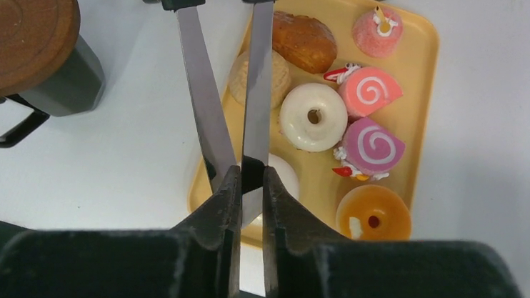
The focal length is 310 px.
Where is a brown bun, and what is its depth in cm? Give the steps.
Position in the image: (307, 41)
Edge pixels: (299, 67), (308, 17)
Apparent span = √((308 − 299)² + (67 − 17)²) = 51 px
Actual span ≈ 5.9 cm
Depth = focal length × actual span ÷ apparent span = 310 × 5.9 ÷ 51 = 35.9 cm
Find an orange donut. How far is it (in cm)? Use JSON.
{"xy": [372, 216], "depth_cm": 29.2}
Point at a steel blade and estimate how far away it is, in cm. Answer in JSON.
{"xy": [258, 87], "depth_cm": 14.1}
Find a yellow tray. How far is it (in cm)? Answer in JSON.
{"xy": [419, 108], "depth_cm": 35.0}
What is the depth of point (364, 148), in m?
0.299
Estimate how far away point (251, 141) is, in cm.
14.3
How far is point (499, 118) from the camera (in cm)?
35.9
